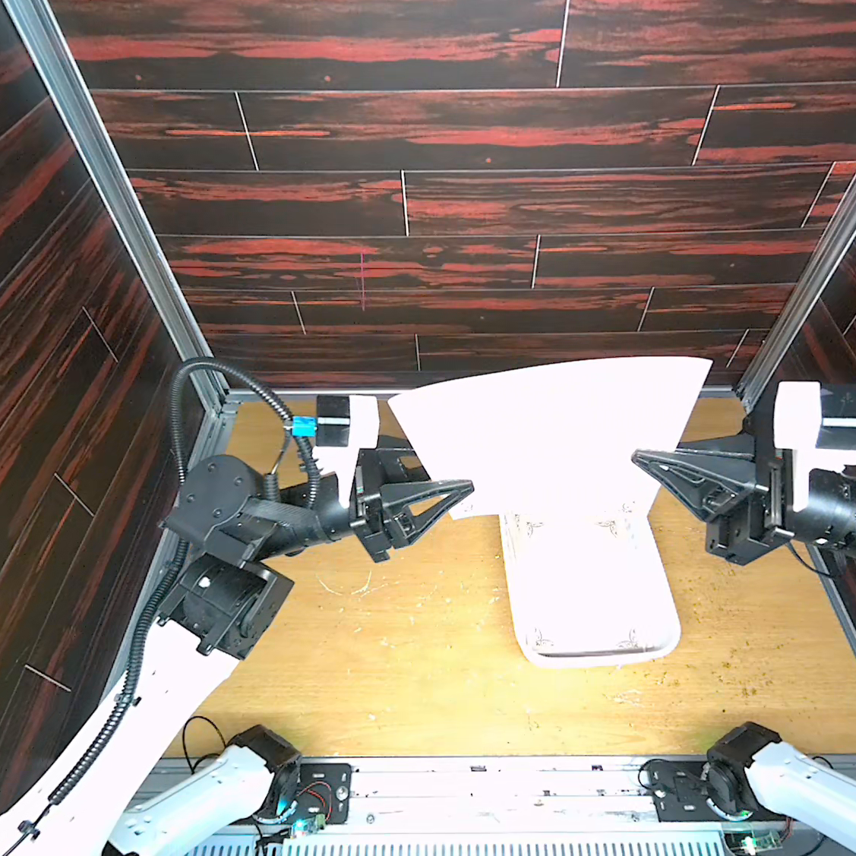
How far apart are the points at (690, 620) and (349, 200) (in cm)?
87.9
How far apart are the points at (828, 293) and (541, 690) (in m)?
0.869
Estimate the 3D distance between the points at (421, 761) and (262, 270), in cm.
85.7
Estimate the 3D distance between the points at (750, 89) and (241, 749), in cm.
109.4
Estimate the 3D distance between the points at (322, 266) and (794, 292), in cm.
87.9
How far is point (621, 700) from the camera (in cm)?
83.1
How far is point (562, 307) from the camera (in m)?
1.089
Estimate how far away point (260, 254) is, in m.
0.984
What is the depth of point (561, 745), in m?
0.795
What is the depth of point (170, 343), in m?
1.098
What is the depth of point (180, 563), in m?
0.487
